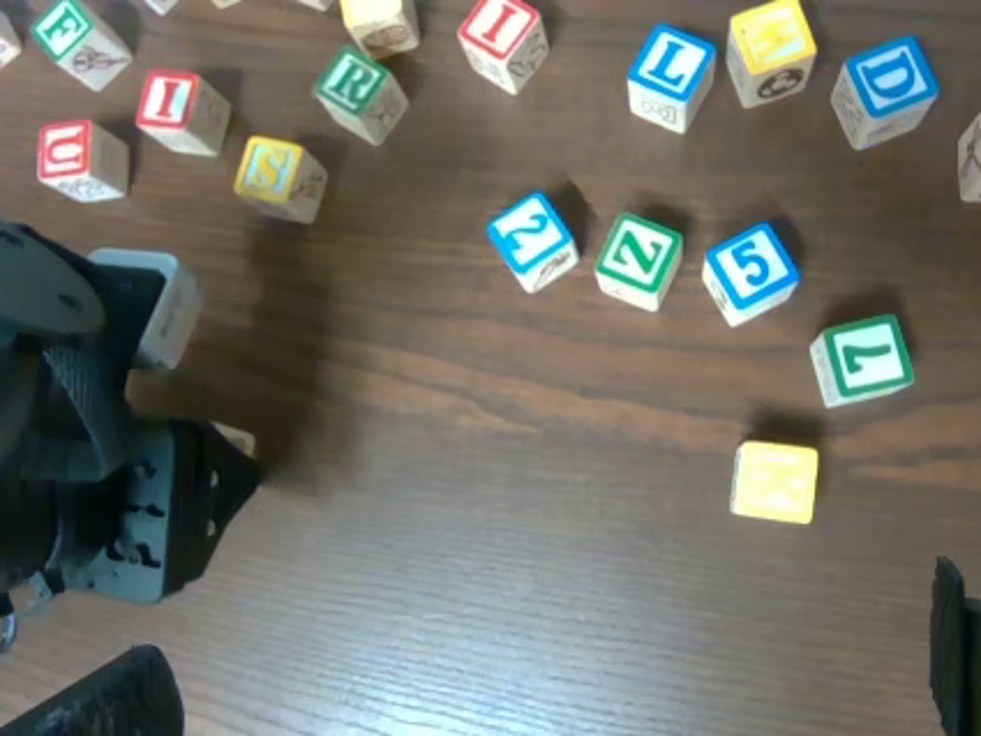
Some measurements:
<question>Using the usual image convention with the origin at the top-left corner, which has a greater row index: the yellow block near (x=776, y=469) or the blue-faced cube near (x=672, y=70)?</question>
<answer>The yellow block</answer>
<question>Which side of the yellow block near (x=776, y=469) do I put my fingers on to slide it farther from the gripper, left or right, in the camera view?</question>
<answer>Left</answer>
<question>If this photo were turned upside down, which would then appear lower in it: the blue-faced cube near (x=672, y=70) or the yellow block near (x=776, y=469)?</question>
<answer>The blue-faced cube</answer>
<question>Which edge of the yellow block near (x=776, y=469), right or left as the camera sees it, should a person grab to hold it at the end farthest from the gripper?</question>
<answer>Right</answer>
